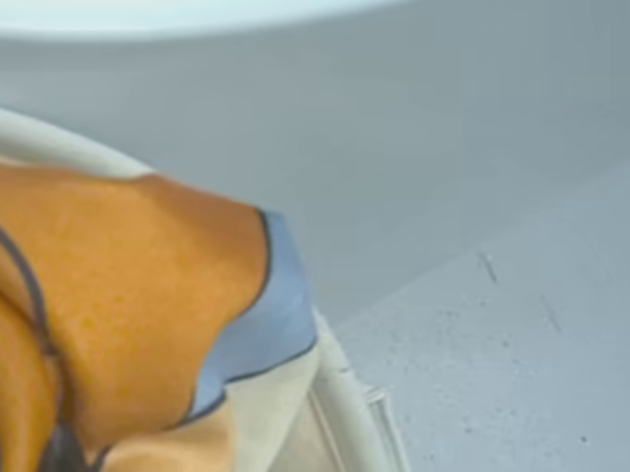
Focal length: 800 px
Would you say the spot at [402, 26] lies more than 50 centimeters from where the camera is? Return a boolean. false
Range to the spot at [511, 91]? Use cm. approx. 30.7 centimeters
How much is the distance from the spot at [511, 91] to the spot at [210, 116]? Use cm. approx. 9.9 centimeters
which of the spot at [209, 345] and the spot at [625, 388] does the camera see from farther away the spot at [625, 388]
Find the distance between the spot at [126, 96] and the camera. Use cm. approx. 26.5 centimeters
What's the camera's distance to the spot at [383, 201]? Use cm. approx. 35.9 centimeters
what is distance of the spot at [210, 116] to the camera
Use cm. approx. 28.4 centimeters
